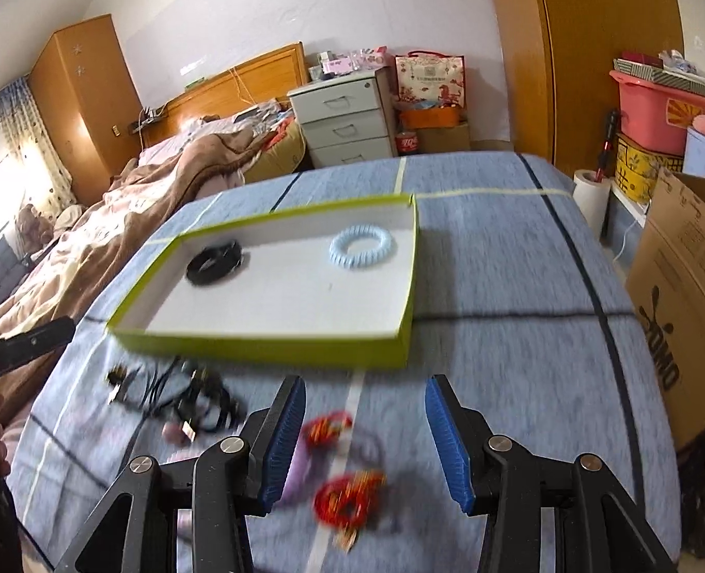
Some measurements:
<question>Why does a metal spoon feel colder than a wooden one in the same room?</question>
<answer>Metal conducts heat away from your hand faster than wood does.</answer>
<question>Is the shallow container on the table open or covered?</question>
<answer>It is open, with no lid over it.</answer>
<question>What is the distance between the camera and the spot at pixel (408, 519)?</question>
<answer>11.2 cm</answer>
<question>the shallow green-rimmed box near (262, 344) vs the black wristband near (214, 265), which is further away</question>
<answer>the black wristband</answer>
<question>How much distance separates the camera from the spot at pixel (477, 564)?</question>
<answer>8.6 cm</answer>
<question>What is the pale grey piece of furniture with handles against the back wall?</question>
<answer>It is a small chest of drawers.</answer>
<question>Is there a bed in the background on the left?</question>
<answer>Yes, there is a bed with a wooden headboard on the left.</answer>
